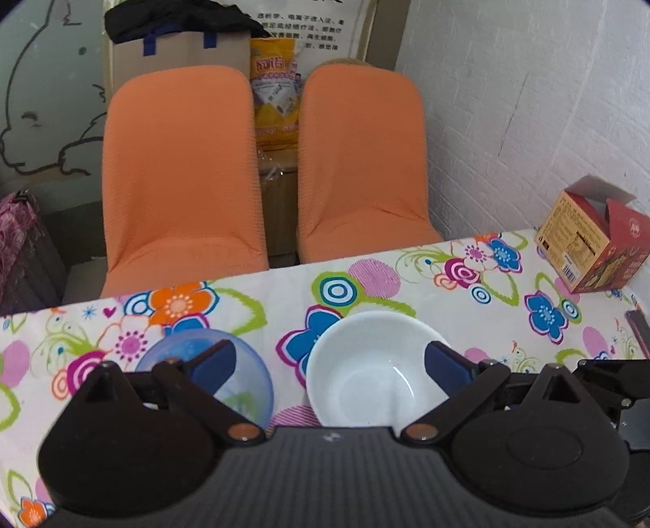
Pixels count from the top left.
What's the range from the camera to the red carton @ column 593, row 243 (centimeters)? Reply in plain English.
The estimated depth of the red carton @ column 593, row 243 from the camera is 31.8 centimeters.
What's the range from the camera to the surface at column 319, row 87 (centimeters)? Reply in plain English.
The estimated depth of the surface at column 319, row 87 from the camera is 61.4 centimeters.
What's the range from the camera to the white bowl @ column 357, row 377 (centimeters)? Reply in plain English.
The estimated depth of the white bowl @ column 357, row 377 from the camera is 24.1 centimeters.
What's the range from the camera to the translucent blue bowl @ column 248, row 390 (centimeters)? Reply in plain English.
The estimated depth of the translucent blue bowl @ column 248, row 390 from the camera is 18.8 centimeters.
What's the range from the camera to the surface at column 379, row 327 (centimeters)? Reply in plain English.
The estimated depth of the surface at column 379, row 327 from the camera is 24.0 centimeters.
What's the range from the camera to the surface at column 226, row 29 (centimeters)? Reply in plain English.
The estimated depth of the surface at column 226, row 29 from the camera is 60.5 centimeters.
